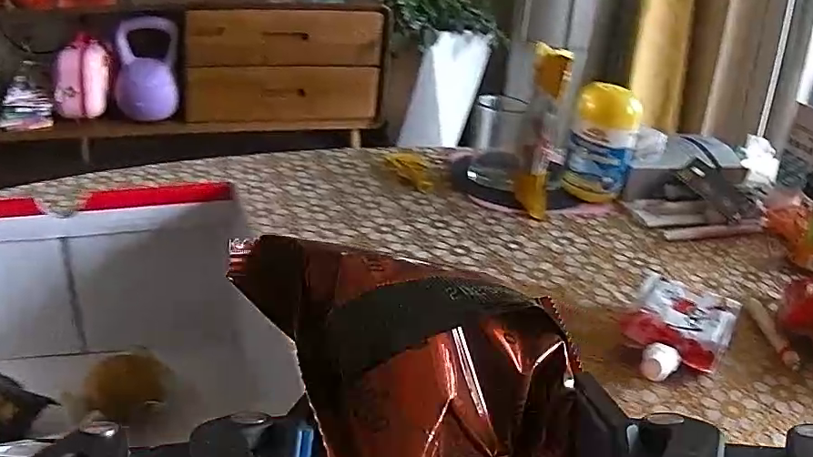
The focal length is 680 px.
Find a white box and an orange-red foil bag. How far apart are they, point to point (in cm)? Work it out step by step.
White box: at (11, 288), depth: about 31.8 cm
Orange-red foil bag: at (436, 378), depth: about 10.5 cm
Offset across the image: about 24.4 cm
Depth offset = 31.8 - 10.5 = 21.3 cm
Total distance = sqrt(offset across the image^2 + depth offset^2) = sqrt(24.4^2 + 21.3^2) = 32.4 cm
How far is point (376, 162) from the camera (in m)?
0.678
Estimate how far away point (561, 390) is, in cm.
11.7
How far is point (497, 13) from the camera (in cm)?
184.8
